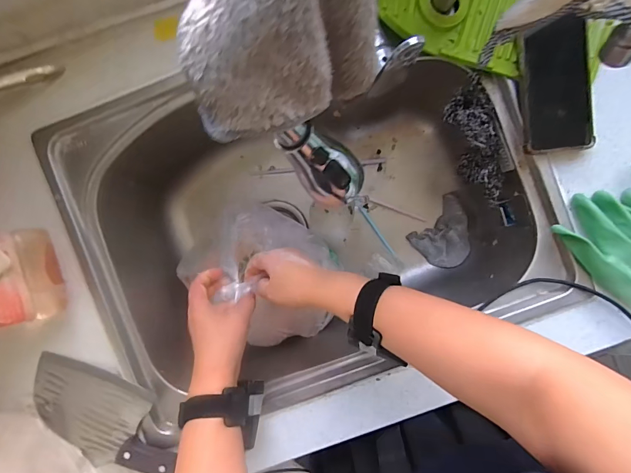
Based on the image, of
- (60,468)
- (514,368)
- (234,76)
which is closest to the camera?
(234,76)

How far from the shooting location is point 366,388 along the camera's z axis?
0.468 m

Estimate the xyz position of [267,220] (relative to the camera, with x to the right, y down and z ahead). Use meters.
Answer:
(-0.073, -0.025, 0.571)

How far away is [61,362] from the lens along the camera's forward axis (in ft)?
1.563

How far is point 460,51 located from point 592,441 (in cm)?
39.9

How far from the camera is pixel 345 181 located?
286mm

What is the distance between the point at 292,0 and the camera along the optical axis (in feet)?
0.458

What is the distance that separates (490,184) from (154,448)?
533mm

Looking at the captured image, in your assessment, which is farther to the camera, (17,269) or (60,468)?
(60,468)

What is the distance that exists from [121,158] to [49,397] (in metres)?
0.314

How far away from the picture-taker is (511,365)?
0.851 feet

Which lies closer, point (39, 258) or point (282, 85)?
point (282, 85)

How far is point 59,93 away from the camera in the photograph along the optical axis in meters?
0.475

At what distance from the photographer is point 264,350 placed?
572mm

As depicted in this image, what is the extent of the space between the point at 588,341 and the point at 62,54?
72.0 cm

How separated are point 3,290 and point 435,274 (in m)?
0.569

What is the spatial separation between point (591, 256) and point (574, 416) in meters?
0.288

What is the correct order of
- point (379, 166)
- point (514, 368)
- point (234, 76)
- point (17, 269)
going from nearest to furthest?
point (234, 76) → point (514, 368) → point (17, 269) → point (379, 166)

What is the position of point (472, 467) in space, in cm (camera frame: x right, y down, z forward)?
(14.3, 21.2, 34.4)

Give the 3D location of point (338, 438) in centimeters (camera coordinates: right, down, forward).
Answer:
(2.8, 25.4, 47.3)

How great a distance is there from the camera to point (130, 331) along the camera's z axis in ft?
1.555

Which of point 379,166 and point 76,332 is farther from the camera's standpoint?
point 379,166

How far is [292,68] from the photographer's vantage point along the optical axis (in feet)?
0.528
